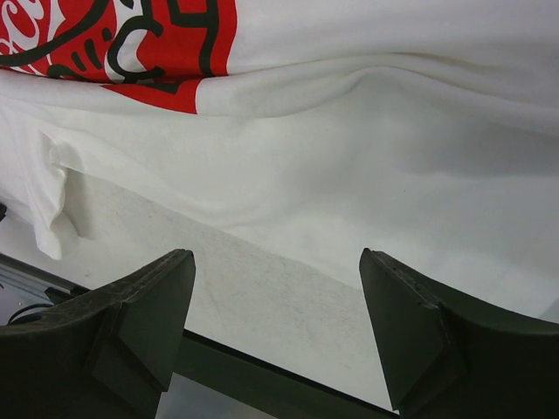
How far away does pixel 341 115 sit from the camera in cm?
17.9

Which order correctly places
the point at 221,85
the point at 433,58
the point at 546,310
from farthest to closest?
the point at 546,310 → the point at 221,85 → the point at 433,58

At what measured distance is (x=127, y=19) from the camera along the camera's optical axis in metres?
0.195

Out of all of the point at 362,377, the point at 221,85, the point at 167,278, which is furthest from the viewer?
the point at 362,377

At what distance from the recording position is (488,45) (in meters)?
0.135

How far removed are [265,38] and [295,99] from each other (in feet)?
0.110

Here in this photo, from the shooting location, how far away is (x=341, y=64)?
0.535 feet

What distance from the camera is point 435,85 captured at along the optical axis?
0.152 meters

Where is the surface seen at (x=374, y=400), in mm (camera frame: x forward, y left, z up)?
(345, -98, -194)

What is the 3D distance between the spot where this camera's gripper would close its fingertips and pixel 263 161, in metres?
0.085

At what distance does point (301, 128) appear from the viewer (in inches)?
7.60

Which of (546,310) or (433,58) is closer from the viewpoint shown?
(433,58)

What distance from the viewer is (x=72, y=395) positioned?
63mm

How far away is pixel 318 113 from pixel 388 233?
0.086m

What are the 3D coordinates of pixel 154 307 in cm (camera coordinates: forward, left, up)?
(10.1, 3.6, -2.9)

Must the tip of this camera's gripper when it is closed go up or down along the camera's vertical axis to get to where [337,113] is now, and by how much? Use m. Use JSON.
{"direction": "up", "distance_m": 0.068}

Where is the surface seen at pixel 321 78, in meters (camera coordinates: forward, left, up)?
(0.172, -0.022, 0.065)

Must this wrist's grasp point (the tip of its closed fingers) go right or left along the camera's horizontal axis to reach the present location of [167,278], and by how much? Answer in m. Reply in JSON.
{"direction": "left", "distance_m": 0.033}

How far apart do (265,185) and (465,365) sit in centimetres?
17.7

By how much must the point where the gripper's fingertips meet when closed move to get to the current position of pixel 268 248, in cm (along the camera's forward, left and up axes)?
(11.9, 0.4, -1.2)

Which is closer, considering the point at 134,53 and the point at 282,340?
the point at 134,53

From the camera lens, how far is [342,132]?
0.184 m

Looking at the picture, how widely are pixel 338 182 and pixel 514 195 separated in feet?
0.292

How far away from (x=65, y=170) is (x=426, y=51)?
0.311 m

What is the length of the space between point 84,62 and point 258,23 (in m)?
0.115

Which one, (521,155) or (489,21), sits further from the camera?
(521,155)

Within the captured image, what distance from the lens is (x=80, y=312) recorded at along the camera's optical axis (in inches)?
3.01
